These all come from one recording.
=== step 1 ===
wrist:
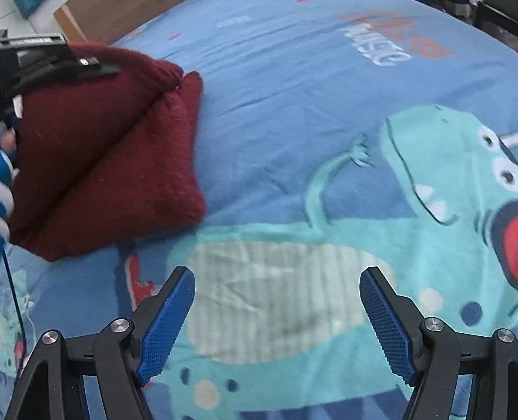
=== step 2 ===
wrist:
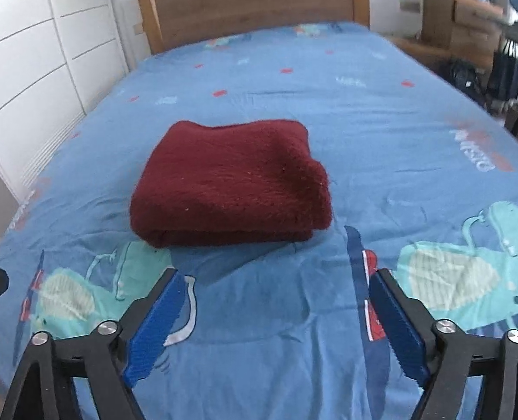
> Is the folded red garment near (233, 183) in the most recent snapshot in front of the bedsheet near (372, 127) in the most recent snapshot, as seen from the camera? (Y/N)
Y.
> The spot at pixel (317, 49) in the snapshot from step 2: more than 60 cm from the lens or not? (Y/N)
Y.
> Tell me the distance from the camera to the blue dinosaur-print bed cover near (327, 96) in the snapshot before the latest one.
Approximately 25.5 cm.
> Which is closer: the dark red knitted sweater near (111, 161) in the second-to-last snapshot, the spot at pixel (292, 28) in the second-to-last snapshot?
Looks like the dark red knitted sweater near (111, 161) in the second-to-last snapshot.
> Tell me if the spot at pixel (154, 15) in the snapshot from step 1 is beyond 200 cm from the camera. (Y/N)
N.
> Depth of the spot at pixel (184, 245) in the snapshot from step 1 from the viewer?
Close to 21.5 cm.
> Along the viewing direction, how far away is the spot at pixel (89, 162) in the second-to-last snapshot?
Looks like 22.5 cm.
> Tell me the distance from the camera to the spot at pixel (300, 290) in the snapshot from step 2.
28.2 cm or so.
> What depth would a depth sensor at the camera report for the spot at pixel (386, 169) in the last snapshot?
I'd say 39.7 cm.
